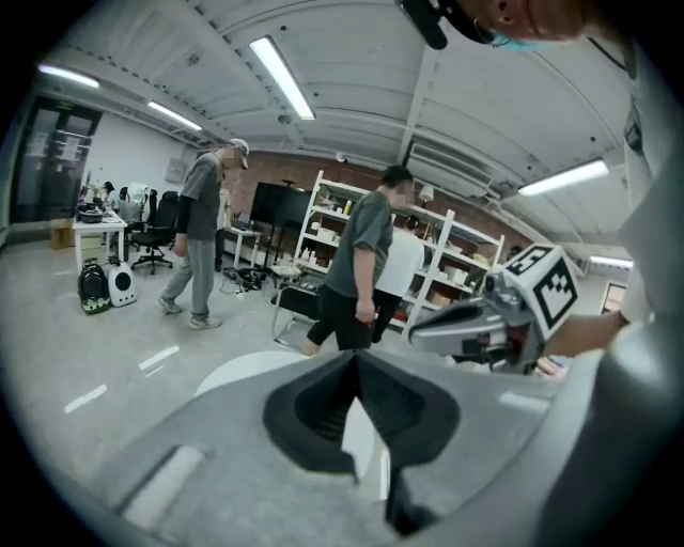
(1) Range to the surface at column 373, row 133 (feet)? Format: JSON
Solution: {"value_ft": 6.3}
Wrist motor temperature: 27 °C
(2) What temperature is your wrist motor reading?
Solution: My wrist motor is reading 27 °C.
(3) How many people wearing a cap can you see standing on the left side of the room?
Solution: Just one.
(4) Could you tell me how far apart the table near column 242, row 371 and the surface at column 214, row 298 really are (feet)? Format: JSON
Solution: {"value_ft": 5.6}
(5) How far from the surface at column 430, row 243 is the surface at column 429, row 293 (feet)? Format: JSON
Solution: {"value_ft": 2.6}
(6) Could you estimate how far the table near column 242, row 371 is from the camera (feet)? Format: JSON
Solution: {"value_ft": 1.3}
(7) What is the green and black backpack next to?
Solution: It is next to a white backpack-like bag on the floor.
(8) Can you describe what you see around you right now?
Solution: I'm in a bright indoor workspace with a pale shiny floor, strip lights on the ceiling and white shelves full of items along a brick wall. Several people are standing or walking about, and there is a desk with office chairs off to the left. My gripper jaws are close in front of the camera, and another gripper-like device with black-and-white markers is to the right.
